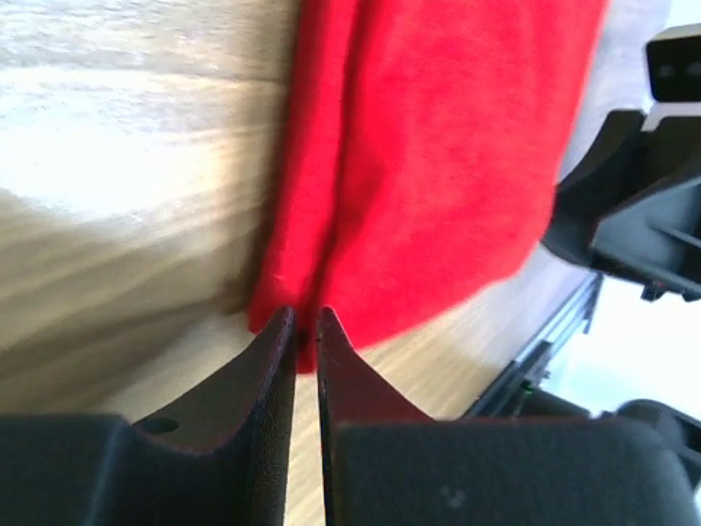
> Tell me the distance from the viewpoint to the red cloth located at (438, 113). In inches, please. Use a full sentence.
The z-distance from the camera to the red cloth located at (438, 113) is 6.7in.
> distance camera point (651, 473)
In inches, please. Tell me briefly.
Point (651, 473) has a depth from the camera of 1.3in.
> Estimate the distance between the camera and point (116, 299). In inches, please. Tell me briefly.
The depth at point (116, 299) is 4.8in.
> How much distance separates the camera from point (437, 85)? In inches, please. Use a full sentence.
From the look of it, point (437, 85) is 6.6in from the camera.
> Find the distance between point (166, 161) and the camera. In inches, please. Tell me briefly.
The distance between the lens and point (166, 161) is 4.8in.
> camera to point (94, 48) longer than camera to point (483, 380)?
no
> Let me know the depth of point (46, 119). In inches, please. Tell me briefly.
The estimated depth of point (46, 119) from the camera is 3.8in.
